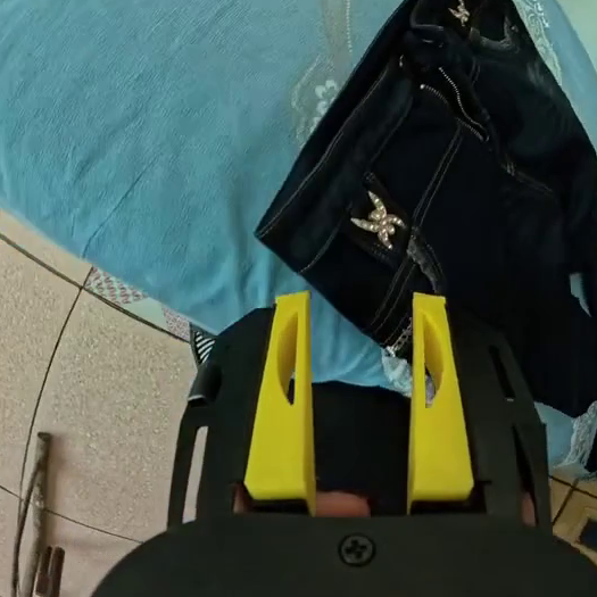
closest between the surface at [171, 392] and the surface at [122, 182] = the surface at [122, 182]
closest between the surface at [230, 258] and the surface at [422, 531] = the surface at [422, 531]
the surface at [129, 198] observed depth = 20 centimetres
